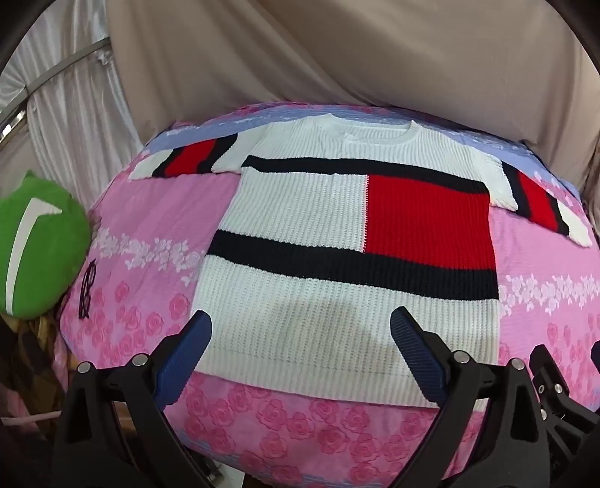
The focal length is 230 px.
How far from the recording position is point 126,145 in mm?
563

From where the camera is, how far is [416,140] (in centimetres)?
42.6

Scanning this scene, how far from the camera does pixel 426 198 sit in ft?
1.104

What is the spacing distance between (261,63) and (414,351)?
71.7 centimetres

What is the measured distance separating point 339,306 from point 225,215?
0.225m

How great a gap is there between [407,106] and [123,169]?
886 millimetres

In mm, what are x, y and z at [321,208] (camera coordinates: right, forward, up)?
(34, 348, 56)

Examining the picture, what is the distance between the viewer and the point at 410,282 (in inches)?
10.37

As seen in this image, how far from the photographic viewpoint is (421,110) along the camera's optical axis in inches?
19.57

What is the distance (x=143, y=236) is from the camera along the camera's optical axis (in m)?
0.367

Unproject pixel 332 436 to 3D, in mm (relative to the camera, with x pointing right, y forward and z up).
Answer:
(35, 180, -202)

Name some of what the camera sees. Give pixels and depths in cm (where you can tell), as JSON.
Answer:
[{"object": "beige cloth", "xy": [337, 56], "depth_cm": 43.5}, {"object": "green cushion", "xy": [38, 244]}]

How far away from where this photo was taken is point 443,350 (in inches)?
2.81

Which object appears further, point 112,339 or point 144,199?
point 144,199

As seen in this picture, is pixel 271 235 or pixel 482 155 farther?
pixel 482 155

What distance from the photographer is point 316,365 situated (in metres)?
0.226

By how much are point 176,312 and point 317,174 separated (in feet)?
1.050

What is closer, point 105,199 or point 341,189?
point 341,189
